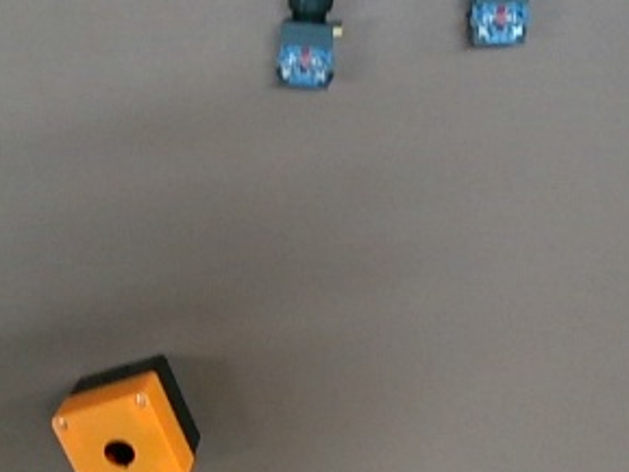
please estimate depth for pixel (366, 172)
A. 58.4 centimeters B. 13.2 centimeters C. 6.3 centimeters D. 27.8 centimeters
A
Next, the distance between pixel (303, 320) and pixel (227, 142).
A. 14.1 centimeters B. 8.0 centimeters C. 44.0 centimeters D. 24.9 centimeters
A
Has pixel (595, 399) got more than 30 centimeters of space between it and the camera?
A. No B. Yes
B
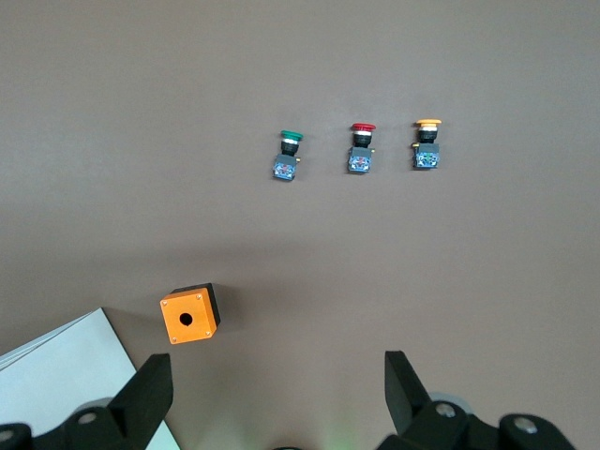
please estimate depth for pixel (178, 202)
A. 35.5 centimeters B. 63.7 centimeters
B
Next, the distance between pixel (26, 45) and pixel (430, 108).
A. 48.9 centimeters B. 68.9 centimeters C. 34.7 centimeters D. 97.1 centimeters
B
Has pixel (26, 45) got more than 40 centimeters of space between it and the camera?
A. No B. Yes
B
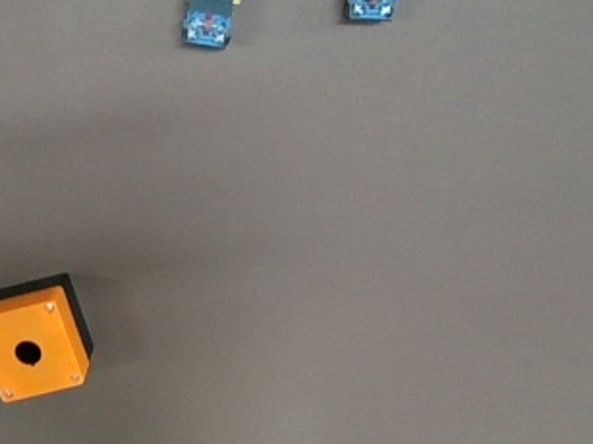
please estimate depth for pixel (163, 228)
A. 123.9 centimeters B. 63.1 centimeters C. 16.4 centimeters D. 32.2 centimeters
B
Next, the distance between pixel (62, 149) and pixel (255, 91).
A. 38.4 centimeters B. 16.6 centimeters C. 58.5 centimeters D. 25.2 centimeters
B
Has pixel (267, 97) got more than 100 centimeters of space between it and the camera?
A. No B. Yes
A
